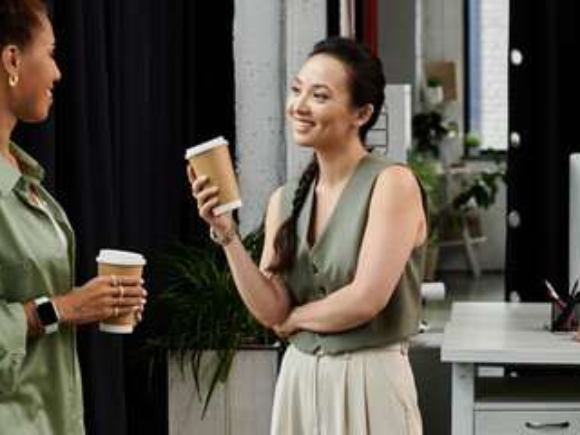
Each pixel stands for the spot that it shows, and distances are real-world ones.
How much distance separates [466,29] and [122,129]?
5.92 meters

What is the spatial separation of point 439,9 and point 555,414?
6376mm

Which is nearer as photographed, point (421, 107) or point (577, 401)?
point (577, 401)

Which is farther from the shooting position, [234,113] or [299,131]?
[234,113]

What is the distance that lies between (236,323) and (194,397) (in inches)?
10.1

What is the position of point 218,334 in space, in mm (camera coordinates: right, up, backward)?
(-202, -331, -3465)

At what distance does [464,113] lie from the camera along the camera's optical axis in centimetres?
896

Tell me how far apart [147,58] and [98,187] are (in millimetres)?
556

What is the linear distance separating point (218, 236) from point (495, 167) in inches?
275

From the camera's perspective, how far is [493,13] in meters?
9.15

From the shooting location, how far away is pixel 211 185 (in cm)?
176

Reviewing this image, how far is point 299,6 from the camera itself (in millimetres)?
3961

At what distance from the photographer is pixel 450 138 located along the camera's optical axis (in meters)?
8.70

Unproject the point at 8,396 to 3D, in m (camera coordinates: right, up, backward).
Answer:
(-0.36, -0.23, -1.57)

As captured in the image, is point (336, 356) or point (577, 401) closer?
point (336, 356)

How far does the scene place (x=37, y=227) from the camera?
1619 millimetres

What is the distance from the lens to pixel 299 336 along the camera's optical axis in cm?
198

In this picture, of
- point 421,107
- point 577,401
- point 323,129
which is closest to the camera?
point 323,129

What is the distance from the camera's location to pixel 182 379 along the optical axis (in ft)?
11.6

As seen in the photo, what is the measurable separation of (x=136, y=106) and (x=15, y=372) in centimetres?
201

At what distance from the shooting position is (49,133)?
9.25 feet

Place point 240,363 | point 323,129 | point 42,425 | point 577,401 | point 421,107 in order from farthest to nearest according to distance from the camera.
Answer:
point 421,107 → point 240,363 → point 577,401 → point 323,129 → point 42,425

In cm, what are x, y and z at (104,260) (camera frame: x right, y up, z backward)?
(-25, -6, -169)
